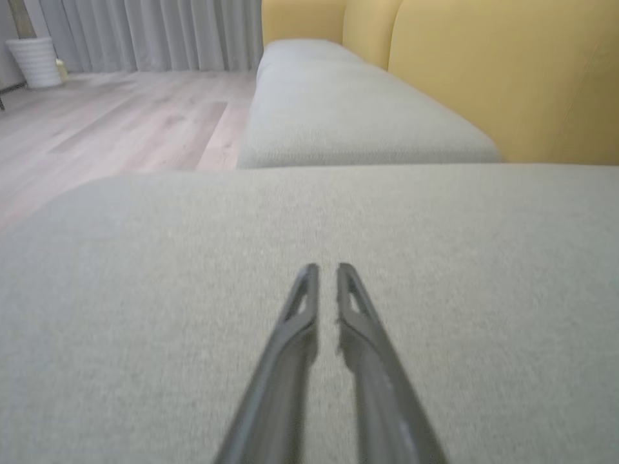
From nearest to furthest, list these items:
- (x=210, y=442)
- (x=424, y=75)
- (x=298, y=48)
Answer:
(x=210, y=442)
(x=424, y=75)
(x=298, y=48)

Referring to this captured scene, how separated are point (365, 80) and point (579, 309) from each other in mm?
971

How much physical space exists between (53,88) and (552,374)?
358.4 cm

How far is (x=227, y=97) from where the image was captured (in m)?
2.39

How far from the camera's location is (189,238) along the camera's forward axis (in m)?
0.30

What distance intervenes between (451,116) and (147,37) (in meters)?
3.55

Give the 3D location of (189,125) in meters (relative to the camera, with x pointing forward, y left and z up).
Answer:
(1.826, 0.670, 0.600)

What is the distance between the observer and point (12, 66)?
8.429 feet

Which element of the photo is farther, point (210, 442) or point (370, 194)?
point (370, 194)

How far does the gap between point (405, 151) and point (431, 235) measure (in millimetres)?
368

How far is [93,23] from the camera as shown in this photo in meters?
3.12

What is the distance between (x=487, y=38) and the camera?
761 millimetres

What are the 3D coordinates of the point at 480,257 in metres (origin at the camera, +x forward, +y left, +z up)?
(0.265, -0.149, -0.022)

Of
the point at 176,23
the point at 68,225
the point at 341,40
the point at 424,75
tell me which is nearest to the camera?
the point at 68,225

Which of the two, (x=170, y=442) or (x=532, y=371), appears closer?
(x=170, y=442)

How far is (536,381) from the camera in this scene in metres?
0.18

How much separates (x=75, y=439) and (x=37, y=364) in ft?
0.22

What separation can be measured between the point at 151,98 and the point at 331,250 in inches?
102.57

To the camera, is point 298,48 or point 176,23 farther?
point 176,23

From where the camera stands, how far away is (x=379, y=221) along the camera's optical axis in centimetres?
31.4

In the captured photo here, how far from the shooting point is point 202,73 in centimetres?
323.9

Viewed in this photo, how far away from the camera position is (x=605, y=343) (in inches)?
7.75

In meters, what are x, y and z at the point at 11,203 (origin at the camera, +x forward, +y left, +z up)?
(1.108, 1.034, 0.098)
